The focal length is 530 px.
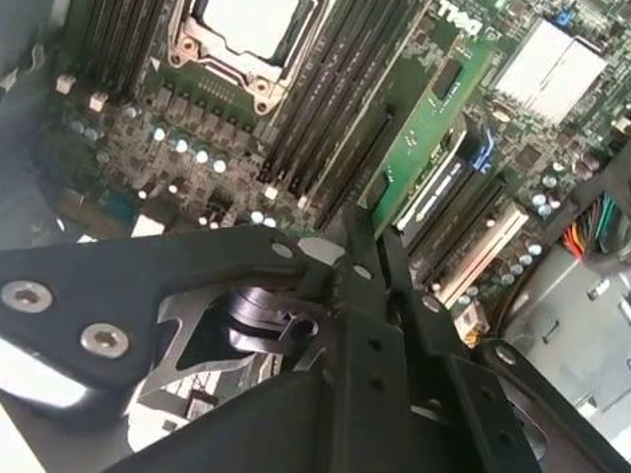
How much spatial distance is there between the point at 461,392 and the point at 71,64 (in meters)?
0.314

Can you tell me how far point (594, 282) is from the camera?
0.978 ft

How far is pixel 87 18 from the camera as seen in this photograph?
0.308 metres

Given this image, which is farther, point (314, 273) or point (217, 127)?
point (217, 127)

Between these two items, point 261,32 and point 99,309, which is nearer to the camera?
point 99,309

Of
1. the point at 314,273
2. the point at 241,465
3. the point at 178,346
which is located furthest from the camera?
the point at 314,273

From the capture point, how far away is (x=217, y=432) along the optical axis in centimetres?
7.2

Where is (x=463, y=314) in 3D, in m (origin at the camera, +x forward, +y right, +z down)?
(0.375, 0.106, 0.056)

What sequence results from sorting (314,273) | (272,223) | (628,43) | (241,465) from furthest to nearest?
(272,223) > (628,43) > (314,273) > (241,465)

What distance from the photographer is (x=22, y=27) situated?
28.0 cm

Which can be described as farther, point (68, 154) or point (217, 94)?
point (68, 154)

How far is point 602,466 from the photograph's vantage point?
93 mm

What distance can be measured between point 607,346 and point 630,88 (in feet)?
0.478

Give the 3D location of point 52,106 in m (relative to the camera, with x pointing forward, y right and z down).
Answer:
(0.338, -0.164, -0.081)

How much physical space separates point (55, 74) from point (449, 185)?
0.245m

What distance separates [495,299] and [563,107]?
139 mm

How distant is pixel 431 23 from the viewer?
0.291 meters

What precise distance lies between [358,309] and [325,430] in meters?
0.032

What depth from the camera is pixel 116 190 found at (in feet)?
1.186

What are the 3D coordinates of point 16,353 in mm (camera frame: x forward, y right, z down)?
(68, -39, 15)

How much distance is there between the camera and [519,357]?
0.400ft

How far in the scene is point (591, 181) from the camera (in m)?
0.312

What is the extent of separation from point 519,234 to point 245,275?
0.282 m
